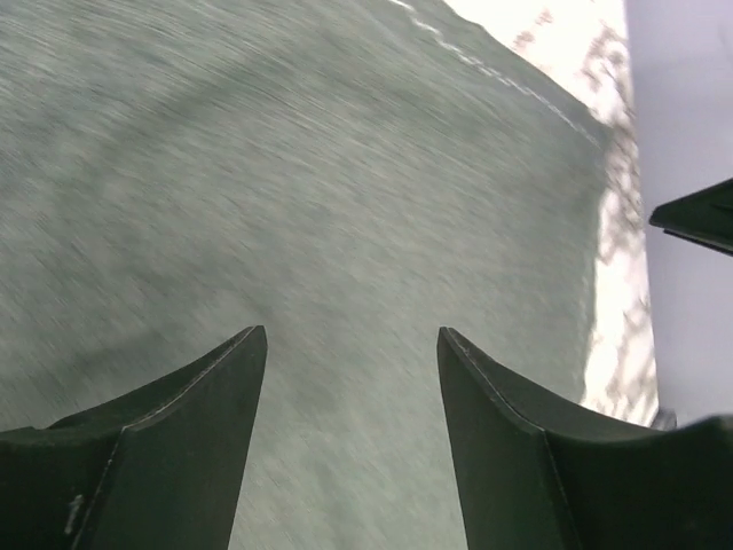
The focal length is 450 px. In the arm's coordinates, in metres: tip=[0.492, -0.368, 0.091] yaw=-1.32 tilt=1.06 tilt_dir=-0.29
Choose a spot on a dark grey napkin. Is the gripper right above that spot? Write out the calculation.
Dark grey napkin: pixel (326, 172)
Where the gripper would land: (256, 321)
Offset right in the picture ~ 0.038 m
Offset up in the picture ~ 0.070 m
Picture right, in the arm's axes = (cos(yaw), sin(yaw)) = (cos(-1.32), sin(-1.32)) = (0.248, -0.969)
Picture up, in the arm's axes = (-sin(yaw), cos(yaw)) = (0.969, 0.248)
Move = offset right * picture right + offset up * picture up = 0.038 * (0.248, -0.969) + 0.070 * (0.969, 0.248) = (0.077, -0.019) m
New position = tip + move = (0.492, -0.368) + (0.077, -0.019) = (0.569, -0.387) m
Length of the move = sqrt(0.077**2 + (-0.019)**2) = 0.079 m
Lined up (within 0.02 m)? 0.079 >= 0.02, so no
